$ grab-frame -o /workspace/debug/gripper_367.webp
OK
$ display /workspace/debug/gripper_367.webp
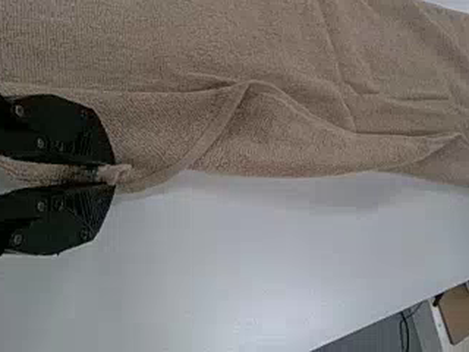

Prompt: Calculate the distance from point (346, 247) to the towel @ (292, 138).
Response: 11.2 centimeters

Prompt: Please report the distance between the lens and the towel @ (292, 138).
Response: 27.0 centimeters

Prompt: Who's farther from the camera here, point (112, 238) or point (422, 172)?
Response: point (422, 172)

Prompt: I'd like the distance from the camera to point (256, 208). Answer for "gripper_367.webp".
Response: 25.8 centimeters

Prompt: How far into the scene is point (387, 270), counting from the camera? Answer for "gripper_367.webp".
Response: 30.9 centimeters

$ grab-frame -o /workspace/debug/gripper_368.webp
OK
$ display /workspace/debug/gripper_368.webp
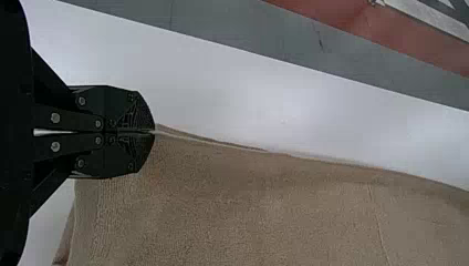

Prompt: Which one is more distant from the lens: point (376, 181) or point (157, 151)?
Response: point (376, 181)

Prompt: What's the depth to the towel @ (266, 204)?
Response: 29.3 centimeters

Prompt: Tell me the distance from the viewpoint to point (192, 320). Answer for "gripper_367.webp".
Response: 21.5 centimeters

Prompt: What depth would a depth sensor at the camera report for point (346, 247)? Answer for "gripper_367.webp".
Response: 29.2 centimeters

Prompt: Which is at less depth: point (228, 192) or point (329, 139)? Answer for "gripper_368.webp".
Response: point (228, 192)

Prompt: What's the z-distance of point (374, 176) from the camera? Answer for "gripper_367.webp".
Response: 33.3 centimeters

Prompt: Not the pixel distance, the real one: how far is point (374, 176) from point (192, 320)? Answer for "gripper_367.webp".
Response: 23.1 centimeters

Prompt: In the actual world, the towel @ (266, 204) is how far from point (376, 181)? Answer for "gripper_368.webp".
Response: 21.8 centimeters

